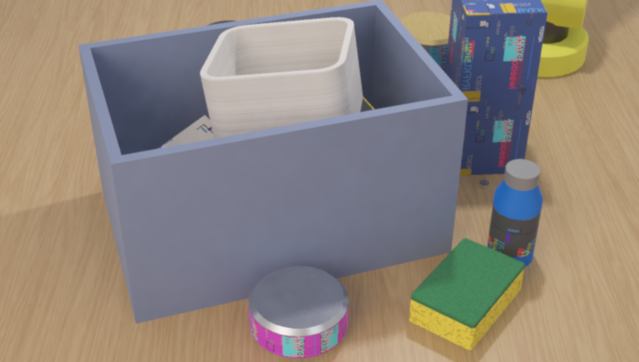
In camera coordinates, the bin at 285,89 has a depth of thirty-two inches.
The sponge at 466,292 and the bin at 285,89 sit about nine inches from each other.
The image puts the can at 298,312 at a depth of thirty-one inches.
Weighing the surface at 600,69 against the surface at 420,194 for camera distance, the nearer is the surface at 420,194.
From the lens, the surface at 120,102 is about thirty-six inches away.
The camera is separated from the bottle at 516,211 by thirty-four inches.
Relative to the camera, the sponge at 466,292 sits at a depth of thirty-two inches.
